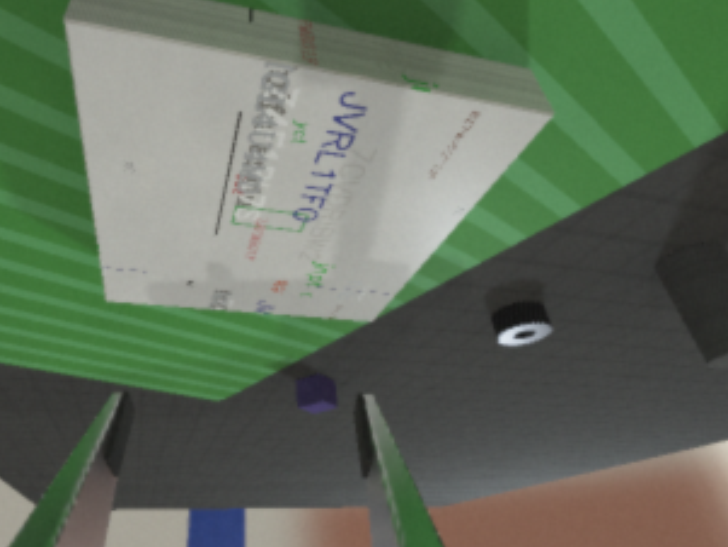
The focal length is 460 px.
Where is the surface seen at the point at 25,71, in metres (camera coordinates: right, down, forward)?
(-0.122, -0.072, 0.145)

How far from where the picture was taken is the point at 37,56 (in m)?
0.142

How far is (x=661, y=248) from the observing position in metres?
0.319

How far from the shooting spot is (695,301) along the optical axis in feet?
1.013

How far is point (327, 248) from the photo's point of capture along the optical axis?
0.219m

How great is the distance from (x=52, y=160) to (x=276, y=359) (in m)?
0.252

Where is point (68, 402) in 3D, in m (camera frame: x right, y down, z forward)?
(-0.306, 0.133, 0.424)

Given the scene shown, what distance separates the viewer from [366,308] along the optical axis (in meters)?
0.276

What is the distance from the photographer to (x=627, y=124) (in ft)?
0.733

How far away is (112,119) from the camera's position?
13.9 cm

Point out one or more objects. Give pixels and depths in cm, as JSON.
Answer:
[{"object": "gear", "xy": [521, 320], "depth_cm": 35.0}, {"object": "cylinder", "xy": [719, 306], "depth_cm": 30.0}, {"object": "block", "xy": [315, 393], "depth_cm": 42.1}, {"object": "box", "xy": [276, 151], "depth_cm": 16.4}]

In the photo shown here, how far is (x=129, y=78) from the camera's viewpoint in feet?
0.423
